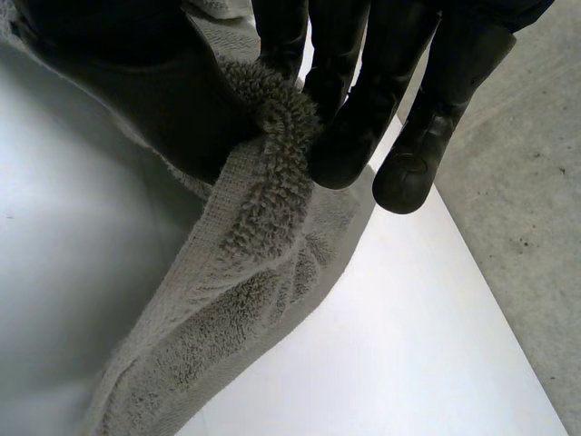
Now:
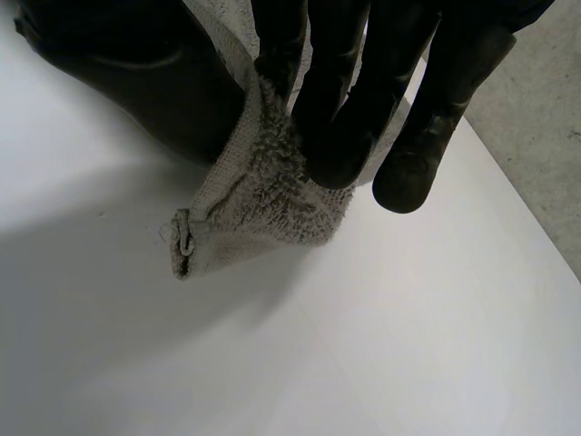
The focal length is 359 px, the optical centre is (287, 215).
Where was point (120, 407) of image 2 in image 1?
out of view
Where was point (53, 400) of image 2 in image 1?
out of view
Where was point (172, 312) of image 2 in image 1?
out of view
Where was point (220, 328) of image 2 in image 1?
out of view
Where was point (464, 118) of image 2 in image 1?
[503, 317]
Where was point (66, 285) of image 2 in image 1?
out of view
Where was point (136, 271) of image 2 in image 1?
out of view
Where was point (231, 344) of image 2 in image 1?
out of view
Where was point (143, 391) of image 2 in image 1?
out of view
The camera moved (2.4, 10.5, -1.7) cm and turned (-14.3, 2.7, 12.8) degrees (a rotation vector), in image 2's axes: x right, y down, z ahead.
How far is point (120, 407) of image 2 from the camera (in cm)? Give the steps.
In image 1: out of view, so can't triangulate
Estimated depth: about 12.4 cm
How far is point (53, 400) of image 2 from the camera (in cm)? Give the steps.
In image 1: out of view, so can't triangulate
Estimated depth: about 11.5 cm
